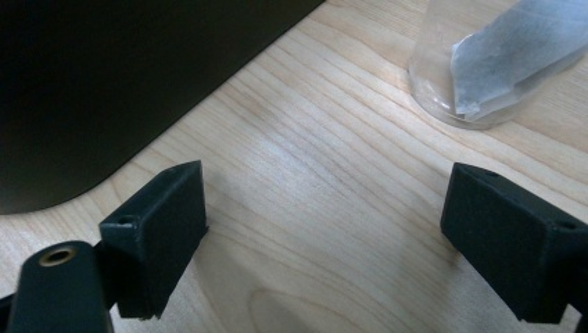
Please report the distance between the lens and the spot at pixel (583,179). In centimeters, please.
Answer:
Around 11 cm.
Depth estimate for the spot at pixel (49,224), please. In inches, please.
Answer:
I'd estimate 4 in.
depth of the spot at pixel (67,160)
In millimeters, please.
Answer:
Looks like 91 mm.
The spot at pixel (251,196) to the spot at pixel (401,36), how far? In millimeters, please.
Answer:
The distance is about 105 mm.
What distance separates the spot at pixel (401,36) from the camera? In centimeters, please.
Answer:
The depth is 14 cm.
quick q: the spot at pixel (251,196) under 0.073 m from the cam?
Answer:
nope
